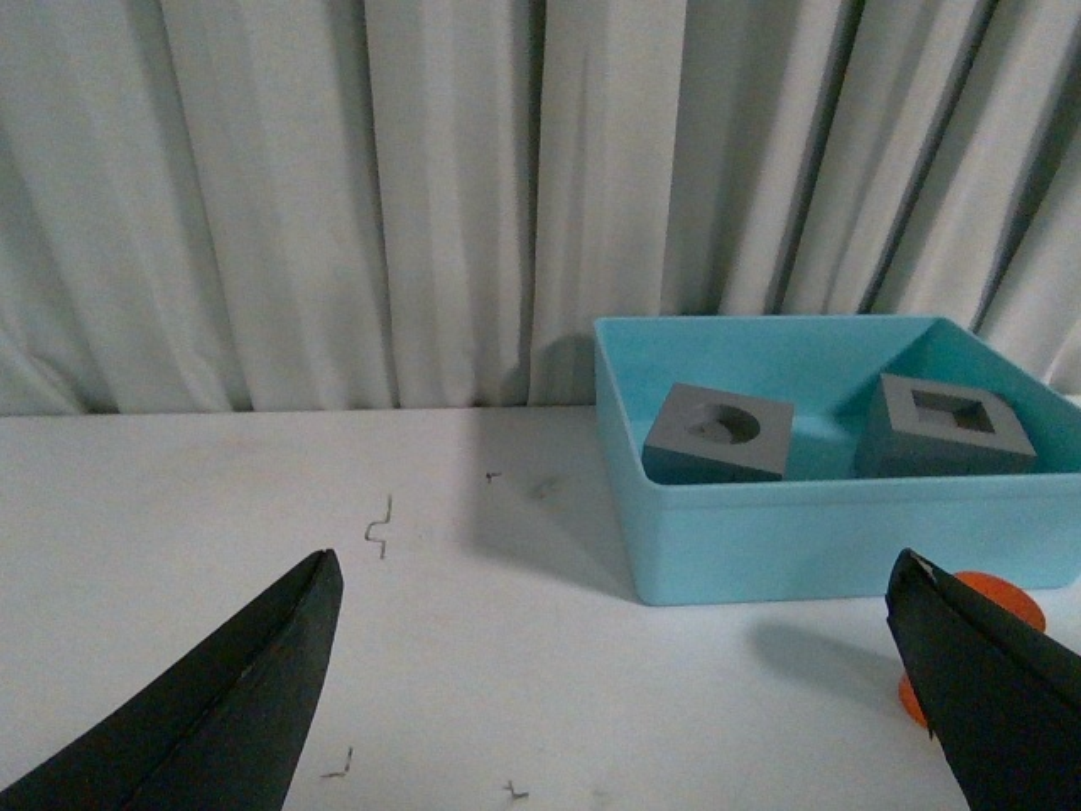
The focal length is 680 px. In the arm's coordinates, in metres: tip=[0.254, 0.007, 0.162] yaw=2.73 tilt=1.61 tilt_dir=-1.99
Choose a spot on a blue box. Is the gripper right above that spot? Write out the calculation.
Blue box: at (811, 541)
Spot straight below the gripper: below the image
Offset right in the image ≈ 0.161 m
Offset up in the image ≈ 0.237 m
Image right, in the arm's axes = (cos(yaw), sin(yaw)) = (cos(2.73), sin(2.73)) = (-0.916, 0.400)
Image up, in the arm's axes = (-sin(yaw), cos(yaw)) = (-0.400, -0.916)
Move = offset right * image right + offset up * image up = 0.161 * (-0.916, 0.400) + 0.237 * (-0.400, -0.916) = (-0.242, -0.153) m
Target = tip + move = (0.254, 0.007) + (-0.242, -0.153) = (0.012, -0.146) m
Length of the move = sqrt((-0.242)^2 + (-0.153)^2) = 0.286 m
Lined up (within 0.02 m)? 0.286 >= 0.02, so no
